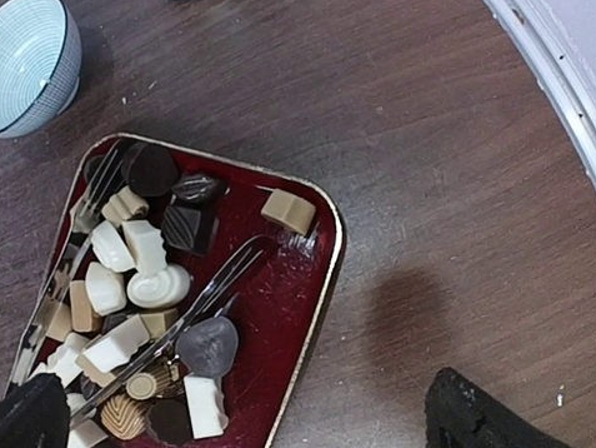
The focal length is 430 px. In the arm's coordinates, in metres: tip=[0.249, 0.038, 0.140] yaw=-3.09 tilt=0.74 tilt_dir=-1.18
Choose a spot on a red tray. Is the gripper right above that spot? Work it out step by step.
Red tray: pixel (278, 309)
Where the gripper would land: (311, 343)
Error right in the image ≈ -0.020 m
Error up in the image ≈ 0.017 m
Image right, in the arm's axes = (cos(yaw), sin(yaw)) = (cos(-3.09), sin(-3.09)) = (-0.999, -0.052)
Image up, in the arm's axes = (-sin(yaw), cos(yaw)) = (0.052, -0.999)
Move = error right × image right + error up × image up = -0.020 × (-0.999, -0.052) + 0.017 × (0.052, -0.999) = (0.021, -0.016) m
Goal = tip + move = (0.249, 0.038) + (0.021, -0.016) = (0.270, 0.022) m
Length of the move = √(0.021² + (-0.016)²) = 0.026 m
Lined up (within 0.02 m)? 0.026 ≥ 0.02, so no
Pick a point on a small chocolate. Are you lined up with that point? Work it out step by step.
Small chocolate: pixel (150, 172)
Where the gripper would land: (311, 343)
Error right in the image ≈ -0.087 m
Error up in the image ≈ 0.096 m
Image right, in the arm's axes = (cos(yaw), sin(yaw)) = (cos(-3.09), sin(-3.09)) = (-0.999, -0.052)
Image up, in the arm's axes = (-sin(yaw), cos(yaw)) = (0.052, -0.999)
Move = error right × image right + error up × image up = -0.087 × (-0.999, -0.052) + 0.096 × (0.052, -0.999) = (0.092, -0.091) m
Goal = tip + move = (0.249, 0.038) + (0.092, -0.091) = (0.341, -0.053) m
Length of the move = √(0.092² + (-0.091)²) = 0.129 m
Lined up (within 0.02 m)? 0.129 ≥ 0.02, so no
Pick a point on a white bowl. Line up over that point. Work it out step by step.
White bowl: pixel (20, 68)
Where the gripper would land: (311, 343)
Error right in the image ≈ -0.214 m
Error up in the image ≈ 0.193 m
Image right, in the arm's axes = (cos(yaw), sin(yaw)) = (cos(-3.09), sin(-3.09)) = (-0.999, -0.052)
Image up, in the arm's axes = (-sin(yaw), cos(yaw)) = (0.052, -0.999)
Move = error right × image right + error up × image up = -0.214 × (-0.999, -0.052) + 0.193 × (0.052, -0.999) = (0.224, -0.182) m
Goal = tip + move = (0.249, 0.038) + (0.224, -0.182) = (0.473, -0.144) m
Length of the move = √(0.224² + (-0.182)²) = 0.289 m
Lined up before moving (within 0.02 m)? 0.289 ≥ 0.02, so no
